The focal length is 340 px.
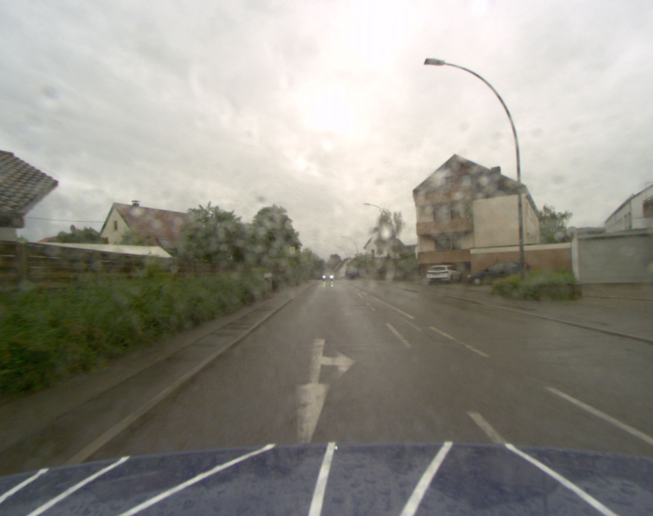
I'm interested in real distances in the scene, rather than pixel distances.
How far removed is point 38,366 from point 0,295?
4.95ft

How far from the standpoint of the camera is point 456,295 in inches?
645

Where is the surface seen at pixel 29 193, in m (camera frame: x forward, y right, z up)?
(7.01, -5.87, 1.26)

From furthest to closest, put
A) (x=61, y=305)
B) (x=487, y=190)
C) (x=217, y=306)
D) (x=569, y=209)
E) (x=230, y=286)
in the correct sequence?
1. (x=569, y=209)
2. (x=487, y=190)
3. (x=230, y=286)
4. (x=217, y=306)
5. (x=61, y=305)

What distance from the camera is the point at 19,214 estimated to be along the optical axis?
579cm

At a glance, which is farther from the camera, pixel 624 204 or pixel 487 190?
pixel 624 204

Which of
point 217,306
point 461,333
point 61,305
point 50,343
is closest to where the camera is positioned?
point 50,343

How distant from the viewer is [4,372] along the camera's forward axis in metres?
3.92

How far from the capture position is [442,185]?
3173 centimetres

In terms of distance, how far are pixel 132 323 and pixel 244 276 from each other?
32.5 feet

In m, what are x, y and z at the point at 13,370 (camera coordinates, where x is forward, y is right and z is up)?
(3.98, -3.58, -1.30)

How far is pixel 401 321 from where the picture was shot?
10.1 metres

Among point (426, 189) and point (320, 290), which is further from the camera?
point (426, 189)

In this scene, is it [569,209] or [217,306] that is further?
[569,209]

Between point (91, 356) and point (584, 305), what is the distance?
43.9ft

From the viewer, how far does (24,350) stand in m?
4.20

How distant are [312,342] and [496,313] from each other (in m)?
6.65

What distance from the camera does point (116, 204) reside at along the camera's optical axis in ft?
112

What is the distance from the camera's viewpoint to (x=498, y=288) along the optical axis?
609 inches

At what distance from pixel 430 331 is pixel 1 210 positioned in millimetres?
8534

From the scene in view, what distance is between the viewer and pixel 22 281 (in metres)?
5.23

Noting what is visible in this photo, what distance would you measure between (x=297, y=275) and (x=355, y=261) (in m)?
45.8

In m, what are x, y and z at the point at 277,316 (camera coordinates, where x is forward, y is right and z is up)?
(12.09, -1.69, -2.05)
